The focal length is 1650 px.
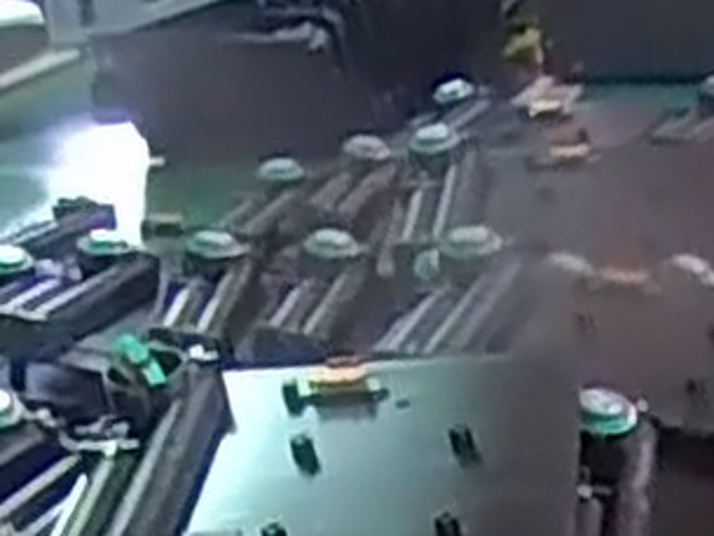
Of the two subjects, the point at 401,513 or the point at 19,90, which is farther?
the point at 19,90

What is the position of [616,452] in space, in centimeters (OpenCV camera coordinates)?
(7.1, 5.0, 44.3)

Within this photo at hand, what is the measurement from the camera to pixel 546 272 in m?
0.57

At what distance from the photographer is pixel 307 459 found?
1.455 feet

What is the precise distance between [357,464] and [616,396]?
7.7cm

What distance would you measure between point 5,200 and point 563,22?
37.8cm

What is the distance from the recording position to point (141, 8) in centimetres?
93.8

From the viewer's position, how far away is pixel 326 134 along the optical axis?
108.5cm

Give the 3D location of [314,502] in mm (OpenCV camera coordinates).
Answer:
(-11, 60, 424)

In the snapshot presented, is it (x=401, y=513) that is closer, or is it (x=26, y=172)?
(x=401, y=513)

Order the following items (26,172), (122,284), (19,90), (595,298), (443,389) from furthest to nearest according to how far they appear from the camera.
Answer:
(19,90) → (26,172) → (122,284) → (595,298) → (443,389)

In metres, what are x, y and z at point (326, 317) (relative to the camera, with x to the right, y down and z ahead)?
(-0.010, 0.018, 0.587)

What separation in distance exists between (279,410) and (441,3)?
0.73 m

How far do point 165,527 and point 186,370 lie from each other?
0.216 feet

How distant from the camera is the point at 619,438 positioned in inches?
17.65

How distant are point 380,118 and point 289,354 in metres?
0.58

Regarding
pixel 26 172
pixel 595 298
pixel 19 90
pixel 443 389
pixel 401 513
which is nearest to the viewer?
pixel 401 513

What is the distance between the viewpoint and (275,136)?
106.8cm

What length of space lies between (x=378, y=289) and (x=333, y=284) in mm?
17

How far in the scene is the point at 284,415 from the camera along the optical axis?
48.2cm

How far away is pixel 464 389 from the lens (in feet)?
1.52

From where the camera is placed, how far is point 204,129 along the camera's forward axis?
3.396 feet
